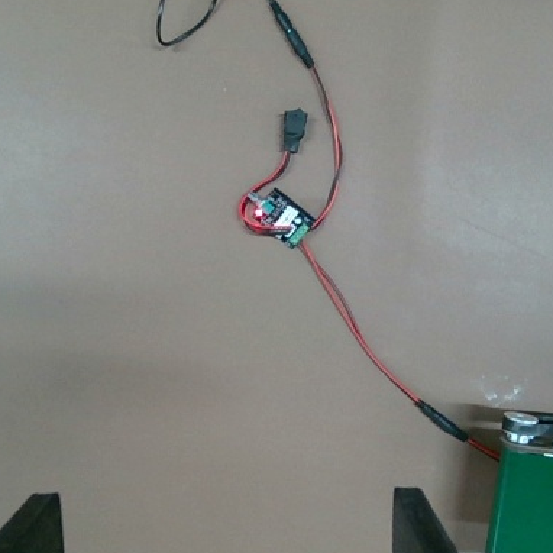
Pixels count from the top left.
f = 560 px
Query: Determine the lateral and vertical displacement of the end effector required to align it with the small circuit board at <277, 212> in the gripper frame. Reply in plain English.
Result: About 19 millimeters to the right and 104 millimeters up.
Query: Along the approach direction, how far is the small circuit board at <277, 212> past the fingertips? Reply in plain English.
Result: 362 millimeters ahead.
